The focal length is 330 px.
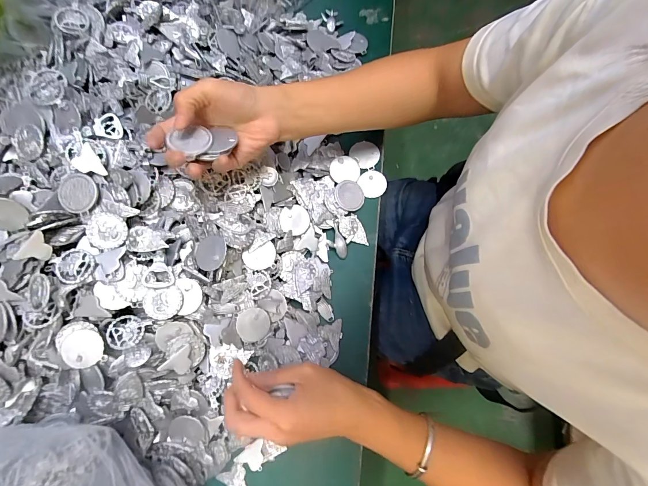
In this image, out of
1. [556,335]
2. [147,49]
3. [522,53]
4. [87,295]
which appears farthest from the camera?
[147,49]

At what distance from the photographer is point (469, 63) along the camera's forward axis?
0.315 metres

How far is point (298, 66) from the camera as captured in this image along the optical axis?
0.470 m

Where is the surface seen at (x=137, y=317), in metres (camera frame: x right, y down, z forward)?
(-0.197, 0.078, 0.344)

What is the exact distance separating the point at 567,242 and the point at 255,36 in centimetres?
48.4

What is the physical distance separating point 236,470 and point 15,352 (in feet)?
0.831

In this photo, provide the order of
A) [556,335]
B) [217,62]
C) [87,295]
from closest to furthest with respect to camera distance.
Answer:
[556,335] → [87,295] → [217,62]

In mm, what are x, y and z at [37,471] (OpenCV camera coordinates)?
(-229, 183, 261)

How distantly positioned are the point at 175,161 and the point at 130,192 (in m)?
0.093

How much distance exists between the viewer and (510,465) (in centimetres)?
31.2

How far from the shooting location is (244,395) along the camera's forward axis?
0.907 feet

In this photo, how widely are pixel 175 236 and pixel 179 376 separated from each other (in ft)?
0.484

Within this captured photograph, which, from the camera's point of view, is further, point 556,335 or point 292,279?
point 292,279

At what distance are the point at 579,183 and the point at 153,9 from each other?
50.8 centimetres

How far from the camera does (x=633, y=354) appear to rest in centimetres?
17.6

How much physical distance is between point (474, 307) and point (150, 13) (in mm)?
513

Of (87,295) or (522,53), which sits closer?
(522,53)

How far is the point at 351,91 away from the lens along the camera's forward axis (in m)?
0.347

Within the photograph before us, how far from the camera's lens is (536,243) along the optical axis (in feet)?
0.770

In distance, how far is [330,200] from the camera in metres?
0.415

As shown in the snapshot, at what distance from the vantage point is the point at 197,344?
0.350 meters

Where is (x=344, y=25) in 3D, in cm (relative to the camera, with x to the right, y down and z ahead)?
(3.2, -33.9, 50.9)
